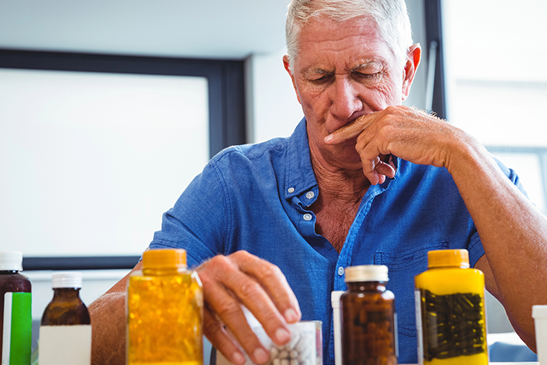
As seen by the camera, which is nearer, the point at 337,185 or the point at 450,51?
the point at 337,185

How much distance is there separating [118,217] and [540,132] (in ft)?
7.80

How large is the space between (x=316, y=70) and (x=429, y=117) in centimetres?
25

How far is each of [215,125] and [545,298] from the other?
3.05 metres

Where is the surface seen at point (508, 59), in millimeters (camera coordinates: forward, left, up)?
(2630, -1091, 572)

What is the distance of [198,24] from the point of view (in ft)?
10.5

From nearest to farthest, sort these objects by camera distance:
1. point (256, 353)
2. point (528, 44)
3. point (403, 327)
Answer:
point (256, 353) < point (403, 327) < point (528, 44)

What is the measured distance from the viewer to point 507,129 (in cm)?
262

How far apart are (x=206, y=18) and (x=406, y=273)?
2.38m

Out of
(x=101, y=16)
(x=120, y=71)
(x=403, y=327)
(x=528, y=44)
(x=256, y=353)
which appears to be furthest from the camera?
(x=120, y=71)

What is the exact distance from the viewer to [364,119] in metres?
1.10

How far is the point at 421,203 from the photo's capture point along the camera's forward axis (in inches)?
46.3

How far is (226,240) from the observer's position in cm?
124

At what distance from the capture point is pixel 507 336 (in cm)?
195

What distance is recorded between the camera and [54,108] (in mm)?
3501

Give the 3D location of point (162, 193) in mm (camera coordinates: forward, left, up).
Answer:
(3569, 691, -69)

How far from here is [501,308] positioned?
224 centimetres

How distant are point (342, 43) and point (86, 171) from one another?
2.68 m

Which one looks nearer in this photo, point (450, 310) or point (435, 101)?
point (450, 310)

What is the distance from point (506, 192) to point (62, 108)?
3.12 metres

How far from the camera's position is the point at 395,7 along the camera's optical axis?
121 cm

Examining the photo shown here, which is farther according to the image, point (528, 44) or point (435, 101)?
point (435, 101)

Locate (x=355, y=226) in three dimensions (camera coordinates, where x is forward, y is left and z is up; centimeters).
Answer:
(114, -16, -9)
